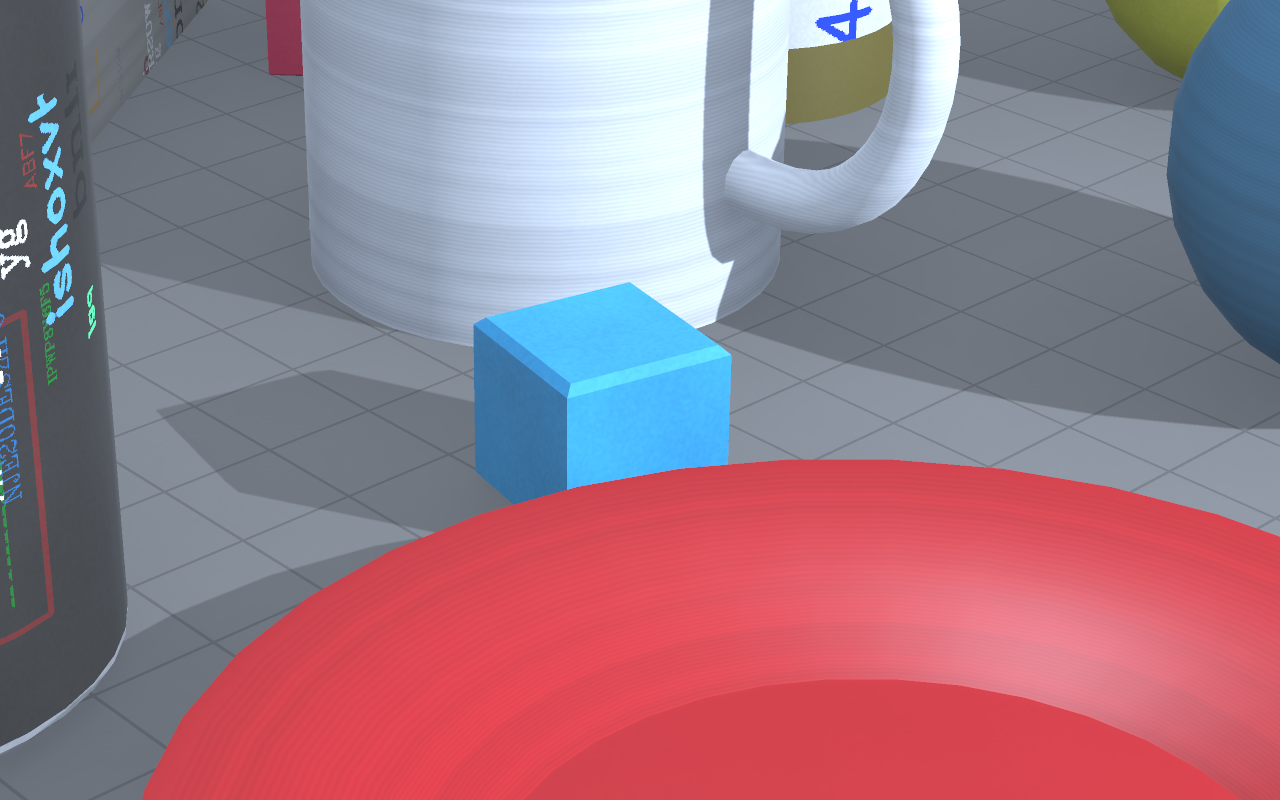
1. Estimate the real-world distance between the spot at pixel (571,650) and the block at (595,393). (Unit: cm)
4.3cm
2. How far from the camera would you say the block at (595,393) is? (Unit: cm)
38.3cm
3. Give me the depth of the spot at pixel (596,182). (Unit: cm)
43.7cm
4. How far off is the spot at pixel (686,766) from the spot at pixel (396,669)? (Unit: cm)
3.7cm
